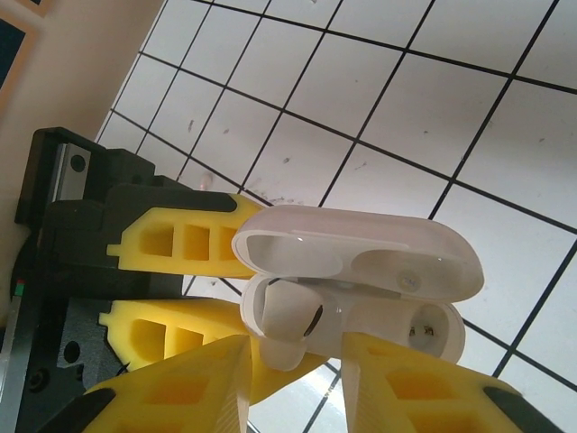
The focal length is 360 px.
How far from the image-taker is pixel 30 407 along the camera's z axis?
0.328ft

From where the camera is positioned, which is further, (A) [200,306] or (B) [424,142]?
(B) [424,142]

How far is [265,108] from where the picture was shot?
0.417 metres

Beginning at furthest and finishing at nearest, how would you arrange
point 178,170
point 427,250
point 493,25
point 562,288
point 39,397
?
1. point 178,170
2. point 493,25
3. point 562,288
4. point 39,397
5. point 427,250

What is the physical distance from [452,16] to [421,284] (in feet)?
1.133

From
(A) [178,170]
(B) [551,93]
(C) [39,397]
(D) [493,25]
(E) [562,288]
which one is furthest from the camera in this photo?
(A) [178,170]

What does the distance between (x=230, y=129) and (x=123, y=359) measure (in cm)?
37.1

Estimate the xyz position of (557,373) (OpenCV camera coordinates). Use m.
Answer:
(0.192, 0.110, 0.252)

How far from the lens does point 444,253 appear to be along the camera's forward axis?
0.246ft

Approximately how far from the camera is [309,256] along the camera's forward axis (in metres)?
0.089

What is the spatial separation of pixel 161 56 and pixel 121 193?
50.1 centimetres

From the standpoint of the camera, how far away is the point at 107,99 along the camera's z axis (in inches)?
22.53

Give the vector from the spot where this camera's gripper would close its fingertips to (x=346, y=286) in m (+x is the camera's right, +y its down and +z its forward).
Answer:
(0.013, -0.017, 0.000)

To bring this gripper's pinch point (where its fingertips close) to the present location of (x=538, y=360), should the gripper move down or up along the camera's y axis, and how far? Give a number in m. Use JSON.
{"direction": "down", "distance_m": 0.068}

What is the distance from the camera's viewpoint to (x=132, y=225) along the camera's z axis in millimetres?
105

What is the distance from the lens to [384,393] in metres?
0.061

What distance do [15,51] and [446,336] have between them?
2.135 ft

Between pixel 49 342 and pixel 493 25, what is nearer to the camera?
pixel 49 342

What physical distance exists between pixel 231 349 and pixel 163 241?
0.046m

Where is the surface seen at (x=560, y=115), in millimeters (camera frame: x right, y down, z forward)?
(215, -83, 279)

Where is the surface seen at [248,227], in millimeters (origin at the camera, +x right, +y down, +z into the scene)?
(-10, 2, 89)

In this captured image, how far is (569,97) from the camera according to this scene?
278mm

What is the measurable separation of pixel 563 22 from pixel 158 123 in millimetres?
462

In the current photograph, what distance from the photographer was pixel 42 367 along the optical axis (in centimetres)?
10.3

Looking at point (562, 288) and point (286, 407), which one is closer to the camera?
point (562, 288)

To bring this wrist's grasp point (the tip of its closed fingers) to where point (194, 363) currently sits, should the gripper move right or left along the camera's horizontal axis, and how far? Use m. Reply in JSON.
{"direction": "left", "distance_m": 0.022}

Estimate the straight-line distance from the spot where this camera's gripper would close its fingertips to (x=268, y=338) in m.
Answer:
0.008
